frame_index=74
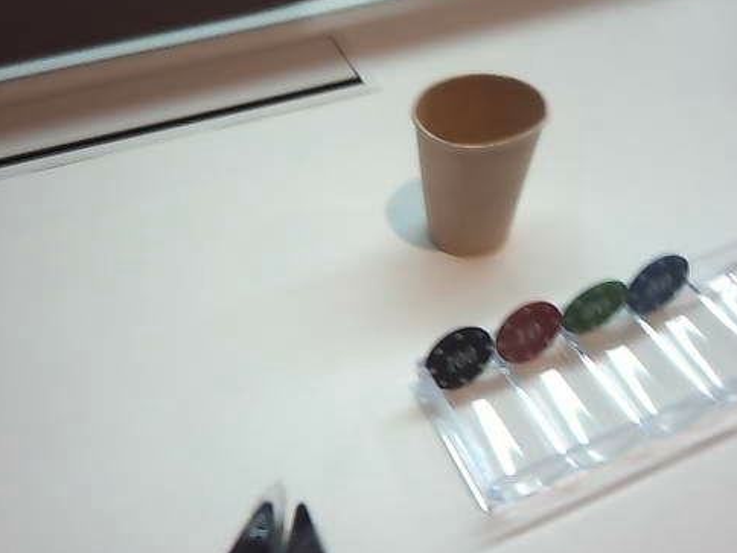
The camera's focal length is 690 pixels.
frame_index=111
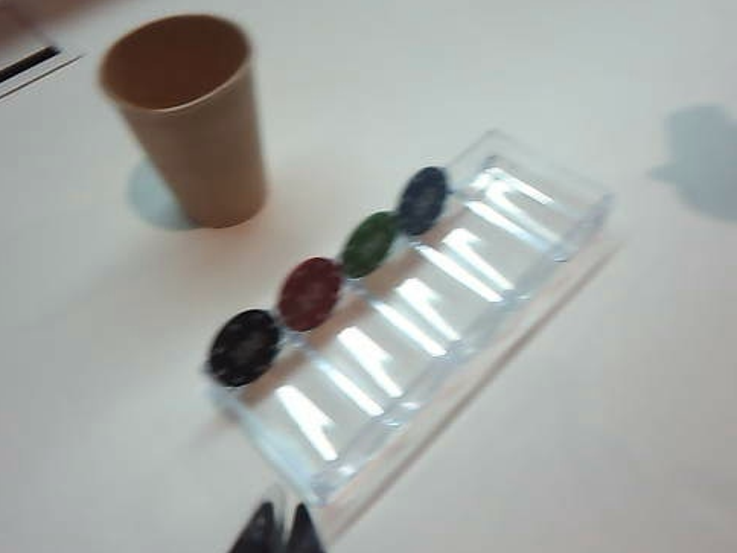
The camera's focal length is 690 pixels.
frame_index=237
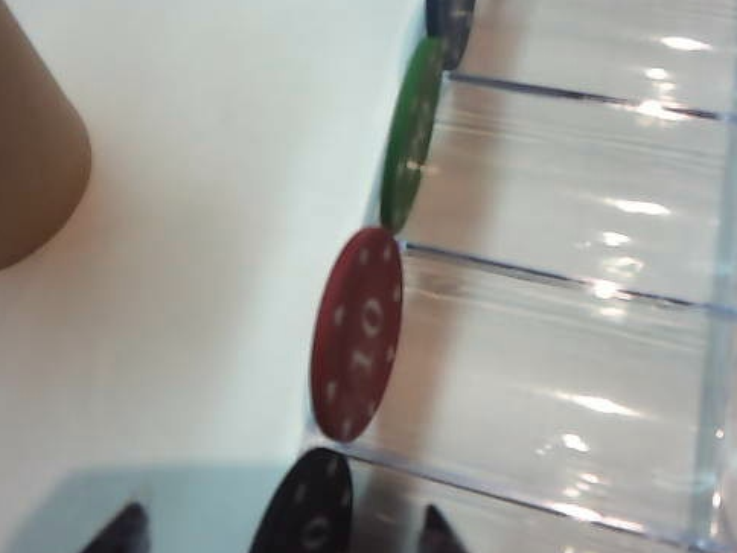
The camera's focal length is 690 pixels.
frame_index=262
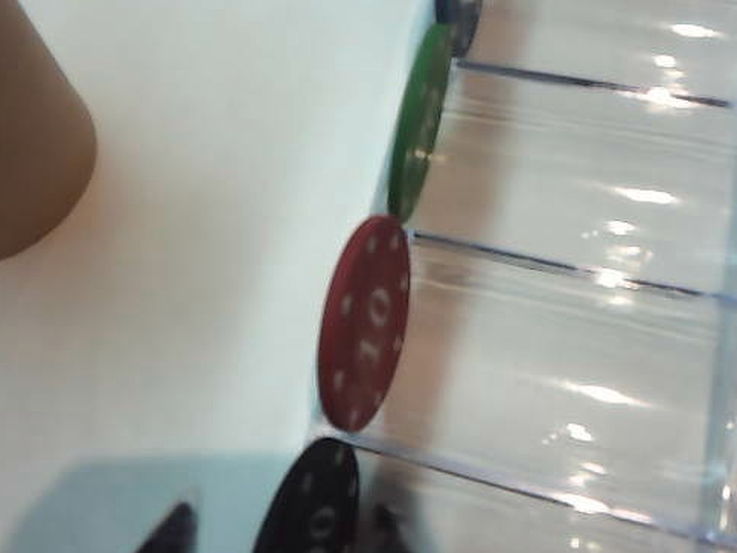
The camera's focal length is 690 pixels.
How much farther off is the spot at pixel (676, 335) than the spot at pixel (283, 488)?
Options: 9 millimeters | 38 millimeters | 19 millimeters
38 millimeters
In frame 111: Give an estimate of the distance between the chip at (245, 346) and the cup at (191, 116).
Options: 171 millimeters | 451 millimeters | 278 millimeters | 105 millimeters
105 millimeters
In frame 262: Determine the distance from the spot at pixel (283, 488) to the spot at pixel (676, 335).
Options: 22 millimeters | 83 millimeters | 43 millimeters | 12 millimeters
83 millimeters
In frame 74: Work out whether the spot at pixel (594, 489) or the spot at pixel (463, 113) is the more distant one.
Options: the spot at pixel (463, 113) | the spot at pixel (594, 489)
the spot at pixel (463, 113)
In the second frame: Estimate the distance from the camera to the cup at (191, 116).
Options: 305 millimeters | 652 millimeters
305 millimeters
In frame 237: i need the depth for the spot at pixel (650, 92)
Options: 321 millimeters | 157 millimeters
157 millimeters
